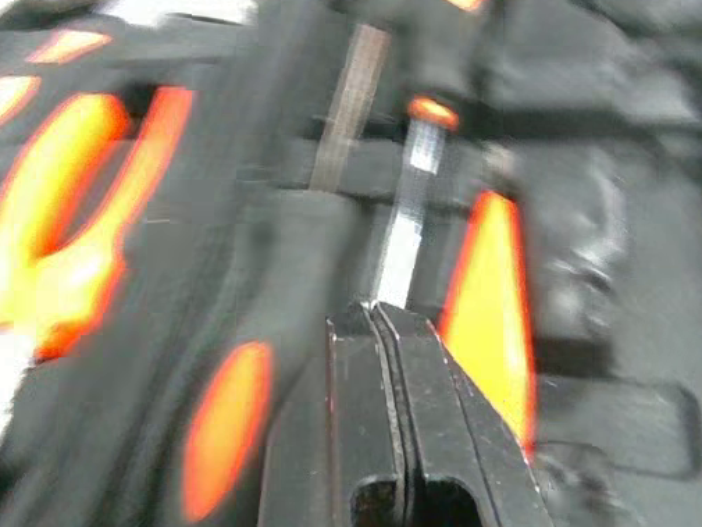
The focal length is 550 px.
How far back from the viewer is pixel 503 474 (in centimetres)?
7.0

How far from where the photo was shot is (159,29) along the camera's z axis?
0.191 m

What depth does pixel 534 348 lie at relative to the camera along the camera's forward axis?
0.335ft

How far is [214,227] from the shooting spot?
0.123 m

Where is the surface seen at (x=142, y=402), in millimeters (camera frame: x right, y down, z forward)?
(-38, 25, 96)

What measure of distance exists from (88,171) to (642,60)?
0.509 ft

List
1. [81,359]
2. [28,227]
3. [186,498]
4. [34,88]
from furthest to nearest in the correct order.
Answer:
1. [34,88]
2. [28,227]
3. [81,359]
4. [186,498]

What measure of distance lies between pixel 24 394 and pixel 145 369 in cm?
2.7

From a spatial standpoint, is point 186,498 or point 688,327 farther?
point 688,327

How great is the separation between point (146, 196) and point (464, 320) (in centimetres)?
8.2

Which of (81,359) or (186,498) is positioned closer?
(186,498)

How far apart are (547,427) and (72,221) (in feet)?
0.399

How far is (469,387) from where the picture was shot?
0.098m

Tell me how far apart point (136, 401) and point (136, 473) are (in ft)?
0.042

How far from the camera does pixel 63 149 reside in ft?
0.497

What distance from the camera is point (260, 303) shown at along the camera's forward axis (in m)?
0.107

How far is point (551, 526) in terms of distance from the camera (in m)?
0.066

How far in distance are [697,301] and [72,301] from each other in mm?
134

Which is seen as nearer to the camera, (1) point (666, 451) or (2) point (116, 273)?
(1) point (666, 451)

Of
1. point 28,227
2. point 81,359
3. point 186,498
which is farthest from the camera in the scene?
point 28,227

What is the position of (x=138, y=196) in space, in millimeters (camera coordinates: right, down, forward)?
(-52, -16, 133)

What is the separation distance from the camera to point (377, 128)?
0.495 feet

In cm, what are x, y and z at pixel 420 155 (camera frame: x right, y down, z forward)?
(1.7, -2.6, 13.4)
